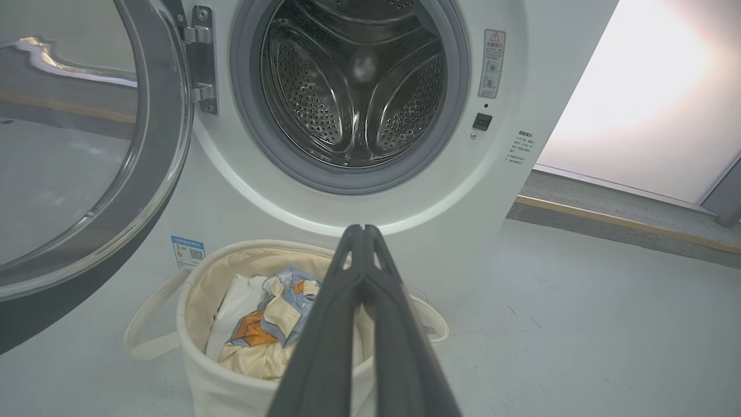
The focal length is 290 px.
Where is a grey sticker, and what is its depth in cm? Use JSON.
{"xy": [492, 64], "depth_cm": 36.3}
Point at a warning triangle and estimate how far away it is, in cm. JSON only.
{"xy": [495, 37], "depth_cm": 34.6}
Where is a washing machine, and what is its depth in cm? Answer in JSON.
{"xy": [463, 190], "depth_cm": 44.7}
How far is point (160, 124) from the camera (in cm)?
30.3
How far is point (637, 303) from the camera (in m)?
0.897
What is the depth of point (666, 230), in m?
1.178
